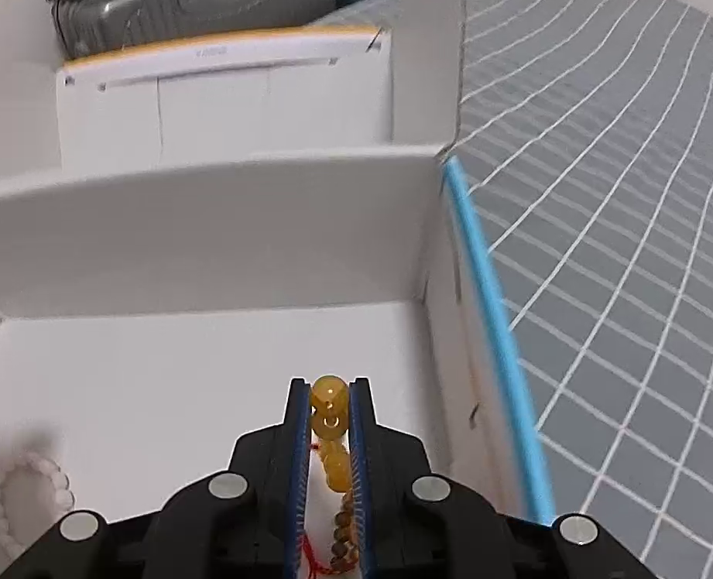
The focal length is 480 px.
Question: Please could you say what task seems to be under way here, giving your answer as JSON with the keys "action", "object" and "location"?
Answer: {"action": "gripping or moving", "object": "string of beads", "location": "open box"}

Question: Tell me which of point (466, 502) and the grey checked bedspread at (709, 277) is more distant from the lens.
Answer: The grey checked bedspread at (709, 277), it's more distant.

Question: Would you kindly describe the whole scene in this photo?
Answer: A black gripper reaches into an open white box with a blue edge, with yellow and brown beads between its jaws. Another beaded item lies at the lower left of the box. Beside the box is grey fabric with a white grid pattern, and a dark ribbed object is visible at the top.

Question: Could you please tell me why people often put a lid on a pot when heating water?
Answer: A lid keeps heat and steam in, so the water boils sooner and uses less energy.

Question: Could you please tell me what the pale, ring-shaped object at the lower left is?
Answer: It looks like a bracelet made of pale, round beads.

